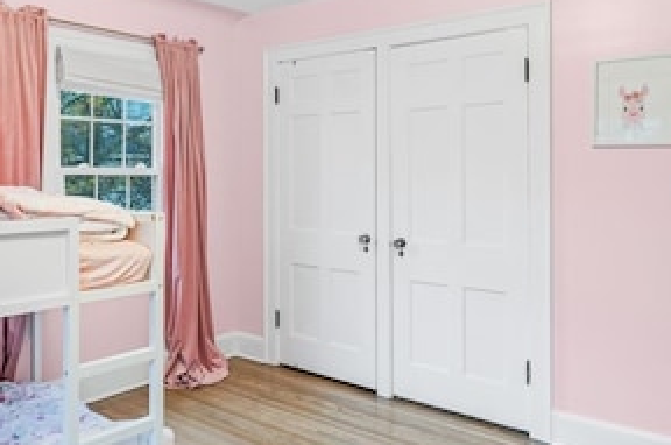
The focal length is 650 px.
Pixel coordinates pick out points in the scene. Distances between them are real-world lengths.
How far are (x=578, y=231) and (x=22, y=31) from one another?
281 cm

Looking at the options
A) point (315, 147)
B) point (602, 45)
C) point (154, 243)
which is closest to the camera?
point (154, 243)

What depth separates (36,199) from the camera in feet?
7.75

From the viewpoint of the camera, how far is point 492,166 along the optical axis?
344 centimetres

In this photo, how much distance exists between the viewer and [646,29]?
303 centimetres

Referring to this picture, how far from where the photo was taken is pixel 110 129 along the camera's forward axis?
362 cm

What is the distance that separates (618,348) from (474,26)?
1659 millimetres

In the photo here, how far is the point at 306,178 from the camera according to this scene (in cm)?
413

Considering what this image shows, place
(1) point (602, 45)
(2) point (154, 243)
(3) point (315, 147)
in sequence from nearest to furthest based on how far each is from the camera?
(2) point (154, 243) < (1) point (602, 45) < (3) point (315, 147)

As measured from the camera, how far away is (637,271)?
3096 mm

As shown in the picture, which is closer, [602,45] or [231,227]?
[602,45]

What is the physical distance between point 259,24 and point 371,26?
86 cm

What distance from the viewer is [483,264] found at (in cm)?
349

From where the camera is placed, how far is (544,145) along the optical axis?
327 cm

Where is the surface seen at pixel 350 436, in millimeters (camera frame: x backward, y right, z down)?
(-3216, 45, 1022)

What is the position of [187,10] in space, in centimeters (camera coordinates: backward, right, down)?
(-397, -95, -134)

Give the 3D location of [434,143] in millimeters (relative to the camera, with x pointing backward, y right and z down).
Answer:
(-3611, 496, -431)

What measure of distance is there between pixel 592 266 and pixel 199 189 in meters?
2.16

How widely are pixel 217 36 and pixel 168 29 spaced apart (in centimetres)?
44

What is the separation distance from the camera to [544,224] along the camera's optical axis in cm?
329

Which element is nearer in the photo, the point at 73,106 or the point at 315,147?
the point at 73,106

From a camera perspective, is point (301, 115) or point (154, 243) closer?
point (154, 243)

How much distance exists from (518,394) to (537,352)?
0.24 metres
